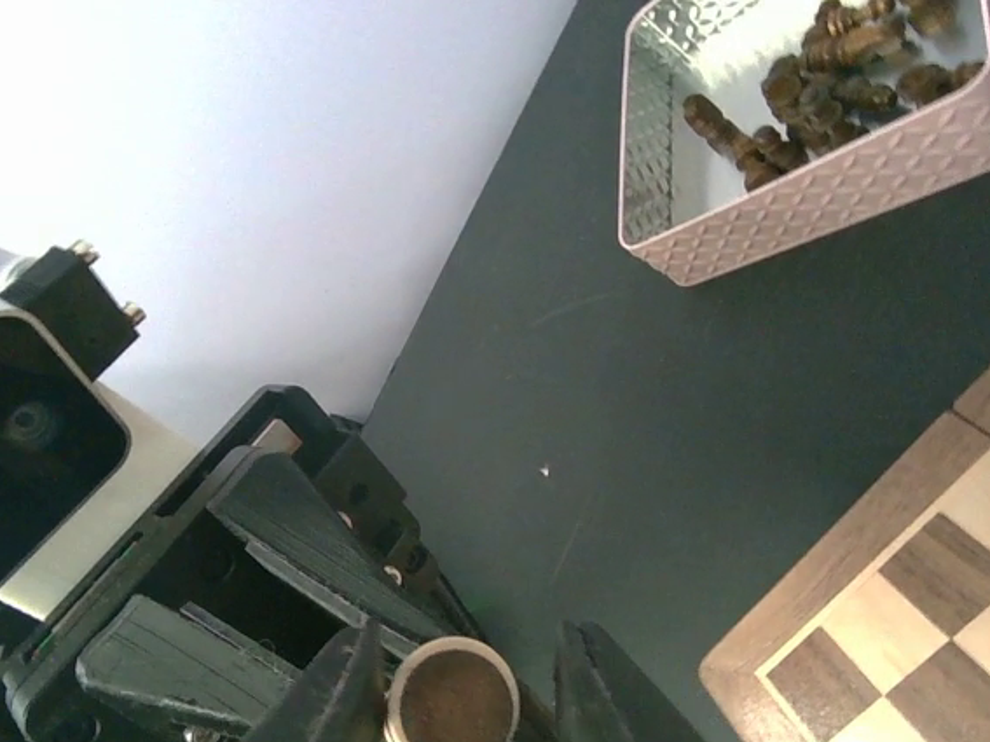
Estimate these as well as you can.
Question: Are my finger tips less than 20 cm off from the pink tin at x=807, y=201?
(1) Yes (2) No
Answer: 2

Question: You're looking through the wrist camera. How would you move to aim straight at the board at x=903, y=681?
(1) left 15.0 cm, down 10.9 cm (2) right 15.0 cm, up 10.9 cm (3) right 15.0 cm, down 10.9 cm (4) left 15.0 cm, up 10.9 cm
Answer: 3

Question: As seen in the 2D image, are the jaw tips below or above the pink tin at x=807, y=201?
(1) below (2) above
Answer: 1

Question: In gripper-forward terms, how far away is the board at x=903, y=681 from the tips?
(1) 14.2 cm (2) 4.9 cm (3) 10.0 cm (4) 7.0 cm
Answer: 3

